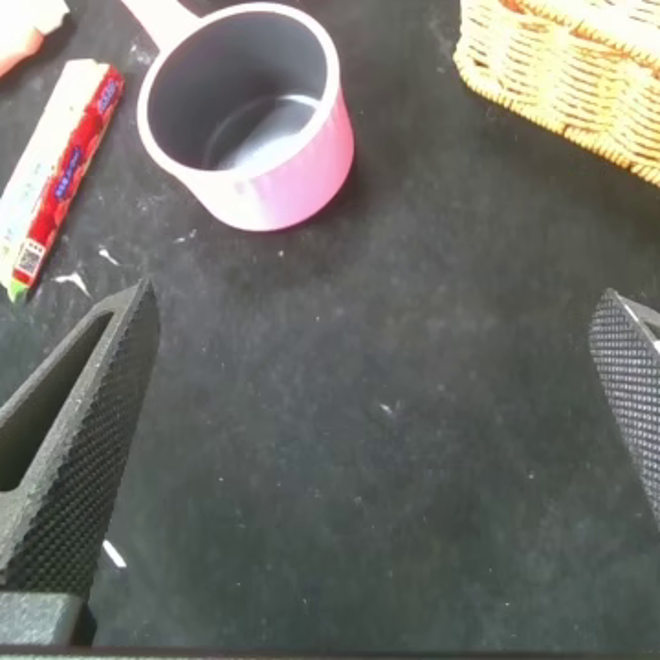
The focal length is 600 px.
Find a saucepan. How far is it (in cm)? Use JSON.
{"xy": [246, 131], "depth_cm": 30.4}
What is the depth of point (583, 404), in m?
0.229
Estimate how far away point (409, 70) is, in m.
0.291
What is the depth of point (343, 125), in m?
0.255
